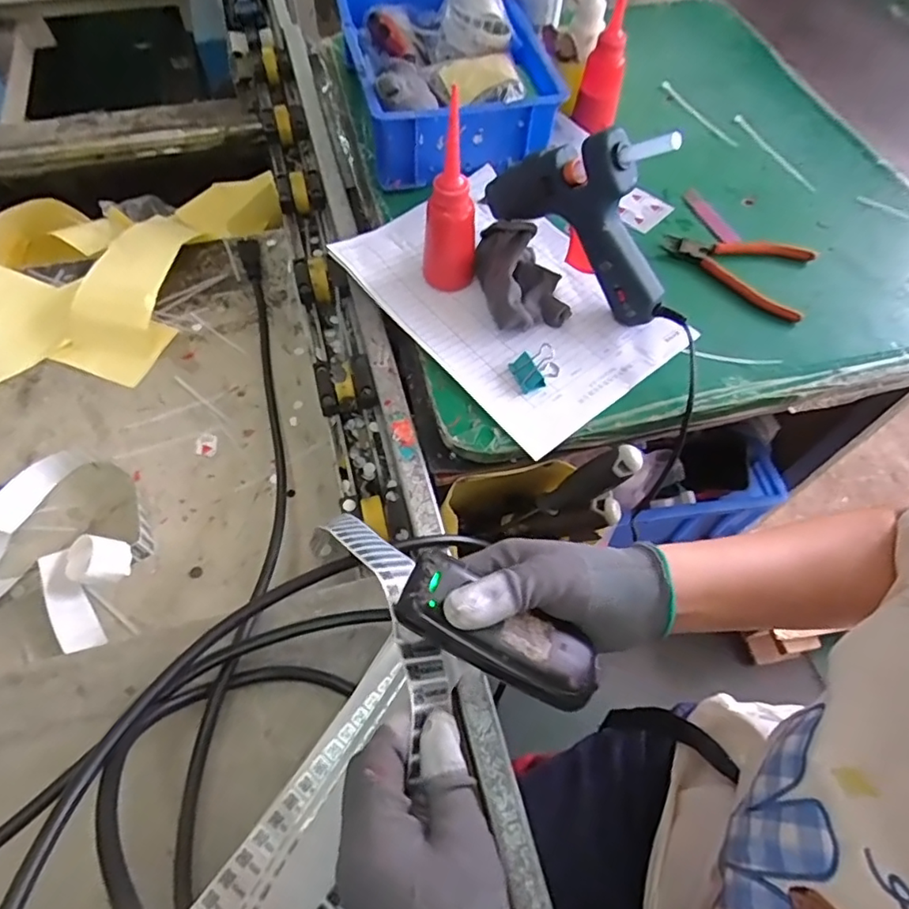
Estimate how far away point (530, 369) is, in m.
0.47
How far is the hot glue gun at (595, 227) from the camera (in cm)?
48.0
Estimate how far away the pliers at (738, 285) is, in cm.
56.9
